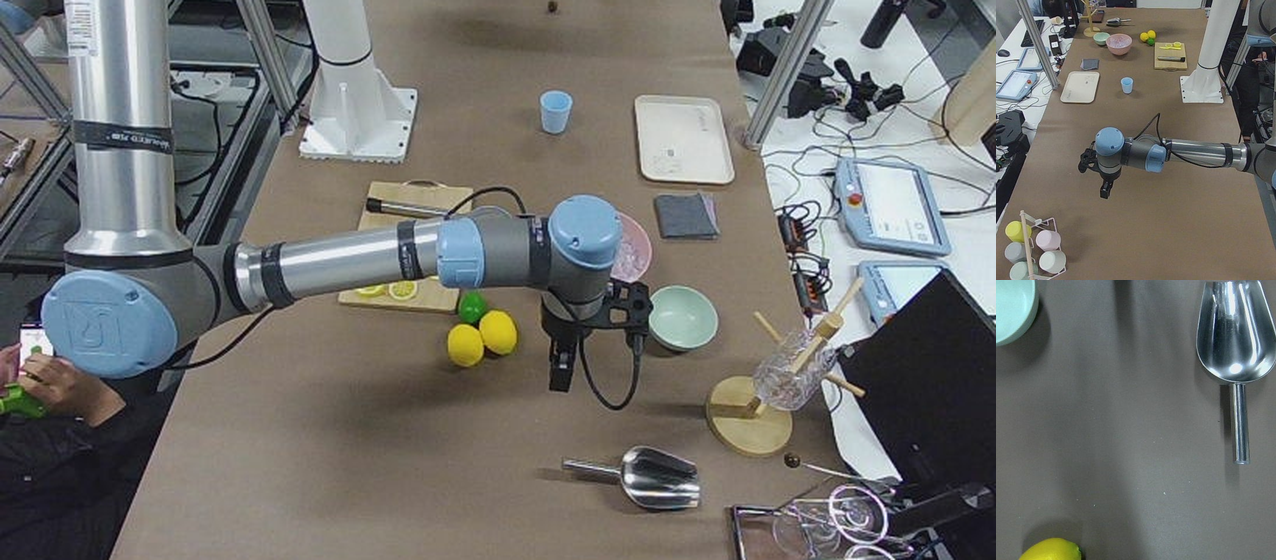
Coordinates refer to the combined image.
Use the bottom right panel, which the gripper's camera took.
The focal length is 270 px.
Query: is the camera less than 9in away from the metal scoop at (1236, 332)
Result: No
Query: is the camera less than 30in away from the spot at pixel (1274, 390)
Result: Yes
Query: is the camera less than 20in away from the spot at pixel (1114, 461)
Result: Yes
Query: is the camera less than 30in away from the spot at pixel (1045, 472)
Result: Yes
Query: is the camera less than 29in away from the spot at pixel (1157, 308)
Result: Yes
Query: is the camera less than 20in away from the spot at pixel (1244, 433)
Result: Yes
